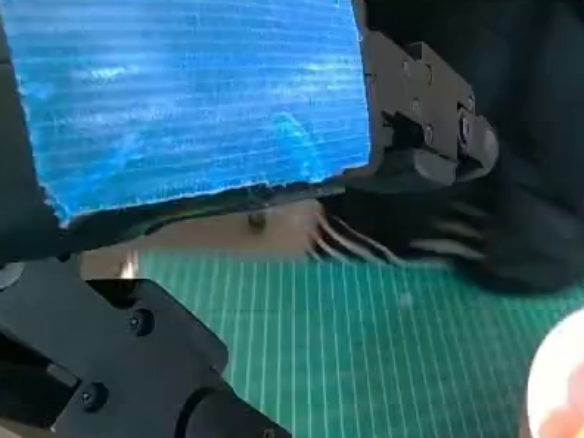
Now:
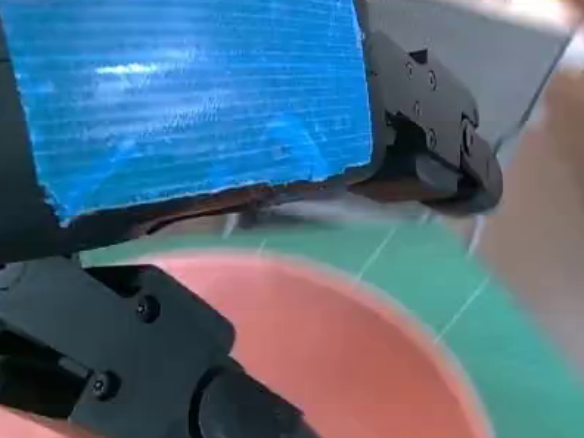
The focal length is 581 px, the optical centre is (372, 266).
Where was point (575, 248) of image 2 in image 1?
out of view
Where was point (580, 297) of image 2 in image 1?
out of view
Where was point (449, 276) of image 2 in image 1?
out of view
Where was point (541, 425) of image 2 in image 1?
out of view
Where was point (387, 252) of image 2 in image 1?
out of view
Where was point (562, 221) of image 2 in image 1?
out of view
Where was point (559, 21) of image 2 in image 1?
out of view
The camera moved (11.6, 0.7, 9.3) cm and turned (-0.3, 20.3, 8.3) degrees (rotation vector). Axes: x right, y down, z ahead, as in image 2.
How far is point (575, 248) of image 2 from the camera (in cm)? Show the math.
Same point in image 1: out of view, so can't triangulate
Depth ≈ 171.3 cm
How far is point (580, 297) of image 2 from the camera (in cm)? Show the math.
Same point in image 1: out of view, so can't triangulate
Depth ≈ 152.9 cm
